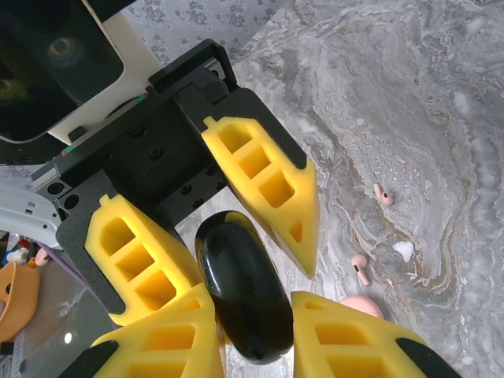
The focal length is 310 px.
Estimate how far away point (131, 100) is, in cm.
12.3
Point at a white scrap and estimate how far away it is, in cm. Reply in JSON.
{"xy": [403, 247], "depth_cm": 31.9}
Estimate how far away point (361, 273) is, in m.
0.325
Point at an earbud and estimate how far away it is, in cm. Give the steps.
Position in the image: (359, 261)
Endpoints: (358, 255), (361, 280)
Span in pixels = sqrt((361 - 358)^2 + (280 - 255)^2) = 25 px
True span ≈ 2.6 cm
Depth = focal length * true span / span in pixels = 310 * 2.6 / 25 = 32.2 cm
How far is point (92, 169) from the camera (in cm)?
11.6
